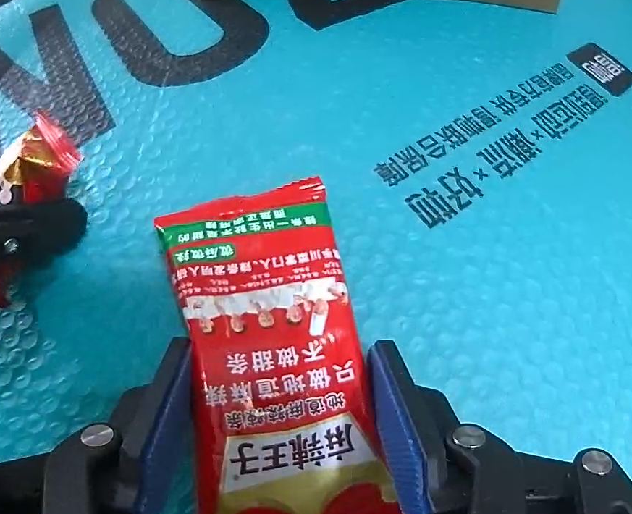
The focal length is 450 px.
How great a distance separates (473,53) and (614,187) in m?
0.10

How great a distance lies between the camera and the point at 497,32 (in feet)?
0.69

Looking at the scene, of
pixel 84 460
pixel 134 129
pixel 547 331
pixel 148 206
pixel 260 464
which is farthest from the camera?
pixel 134 129

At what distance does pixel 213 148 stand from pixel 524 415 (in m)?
0.15

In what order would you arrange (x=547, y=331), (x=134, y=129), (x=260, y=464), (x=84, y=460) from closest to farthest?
(x=84, y=460)
(x=260, y=464)
(x=547, y=331)
(x=134, y=129)

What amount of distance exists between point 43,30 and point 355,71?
216mm

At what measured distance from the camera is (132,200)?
16.2cm

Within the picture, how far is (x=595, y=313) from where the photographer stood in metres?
0.13

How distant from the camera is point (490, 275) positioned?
0.14 metres

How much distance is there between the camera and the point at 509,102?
0.594 feet

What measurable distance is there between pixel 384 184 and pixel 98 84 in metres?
0.16

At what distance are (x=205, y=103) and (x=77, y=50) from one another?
0.366 ft

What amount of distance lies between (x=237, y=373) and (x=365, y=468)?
4.0cm

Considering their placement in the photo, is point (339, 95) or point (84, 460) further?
point (339, 95)

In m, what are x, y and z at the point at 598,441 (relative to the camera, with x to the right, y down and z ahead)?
(0.091, 0.060, 0.113)

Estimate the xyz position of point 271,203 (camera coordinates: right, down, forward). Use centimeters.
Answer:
(-1.4, -1.6, 13.7)

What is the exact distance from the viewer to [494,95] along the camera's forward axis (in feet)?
0.60

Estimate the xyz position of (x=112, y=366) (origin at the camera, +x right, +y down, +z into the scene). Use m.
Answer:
(-0.065, 0.036, 0.131)

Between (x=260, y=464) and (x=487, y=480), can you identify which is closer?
(x=487, y=480)

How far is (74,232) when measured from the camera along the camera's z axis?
14.6cm

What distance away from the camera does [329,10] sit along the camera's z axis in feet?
0.72

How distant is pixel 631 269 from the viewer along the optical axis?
140 mm

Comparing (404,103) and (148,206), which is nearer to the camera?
(148,206)
